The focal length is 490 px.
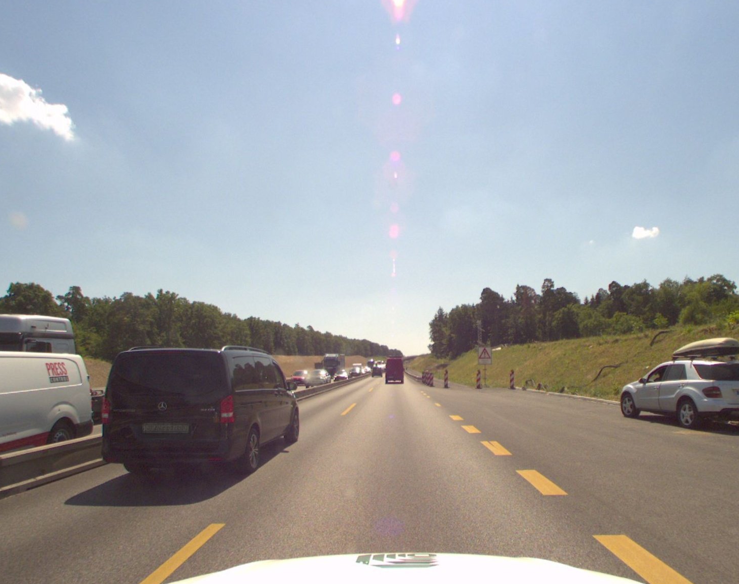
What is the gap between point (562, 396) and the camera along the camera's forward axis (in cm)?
2554

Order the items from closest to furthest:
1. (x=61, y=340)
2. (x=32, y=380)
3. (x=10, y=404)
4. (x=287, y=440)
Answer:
(x=10, y=404) → (x=32, y=380) → (x=287, y=440) → (x=61, y=340)

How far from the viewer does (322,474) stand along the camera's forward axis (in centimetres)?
703

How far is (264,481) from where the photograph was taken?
672cm

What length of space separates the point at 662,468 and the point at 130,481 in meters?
7.70

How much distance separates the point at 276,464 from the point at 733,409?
34.5 ft

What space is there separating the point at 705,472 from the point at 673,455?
5.15 ft

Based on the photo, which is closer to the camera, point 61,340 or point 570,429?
point 570,429

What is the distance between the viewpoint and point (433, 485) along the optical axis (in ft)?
20.2

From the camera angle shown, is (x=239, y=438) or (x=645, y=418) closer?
(x=239, y=438)

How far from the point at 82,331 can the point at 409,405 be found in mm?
12017

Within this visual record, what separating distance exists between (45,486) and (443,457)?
5.92 metres

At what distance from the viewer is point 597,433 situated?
10.9m

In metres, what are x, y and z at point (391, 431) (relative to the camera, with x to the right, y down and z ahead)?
(0.56, 3.39, 11.74)

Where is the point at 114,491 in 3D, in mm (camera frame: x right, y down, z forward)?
(-3214, 2492, 6078)

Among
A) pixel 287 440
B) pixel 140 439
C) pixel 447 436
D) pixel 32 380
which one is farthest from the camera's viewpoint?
pixel 447 436

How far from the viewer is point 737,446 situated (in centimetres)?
893

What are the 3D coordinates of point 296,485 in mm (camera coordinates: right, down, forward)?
(-978, 2576, 6403)

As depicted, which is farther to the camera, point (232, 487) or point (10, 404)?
point (10, 404)

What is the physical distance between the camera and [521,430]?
11738mm

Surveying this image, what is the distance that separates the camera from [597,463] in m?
7.31

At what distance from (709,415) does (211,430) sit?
1157 cm

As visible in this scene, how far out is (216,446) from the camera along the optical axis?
5.98 m
